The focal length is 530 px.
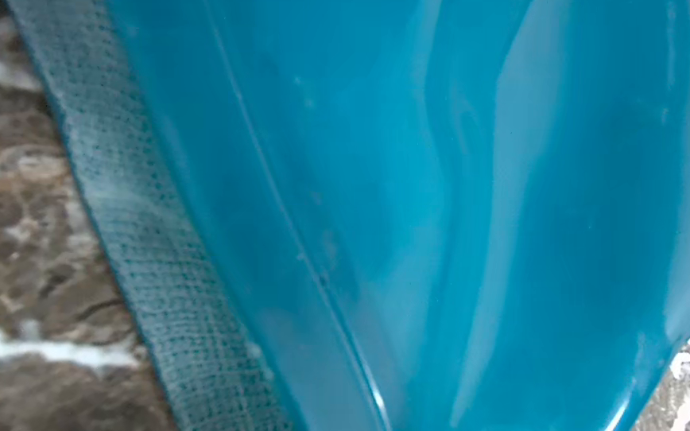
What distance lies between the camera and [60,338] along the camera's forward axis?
0.09 metres

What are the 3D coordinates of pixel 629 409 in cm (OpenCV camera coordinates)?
(8.3, 5.3, 14.5)

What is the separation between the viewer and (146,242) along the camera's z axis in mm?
100

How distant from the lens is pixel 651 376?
15.2 cm

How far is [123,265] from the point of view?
98mm

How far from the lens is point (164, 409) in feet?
0.31

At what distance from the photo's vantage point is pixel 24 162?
9.5cm

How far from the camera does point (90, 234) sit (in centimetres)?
9.7

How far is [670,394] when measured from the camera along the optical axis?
0.17 meters

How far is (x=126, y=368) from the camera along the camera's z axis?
9.5 cm
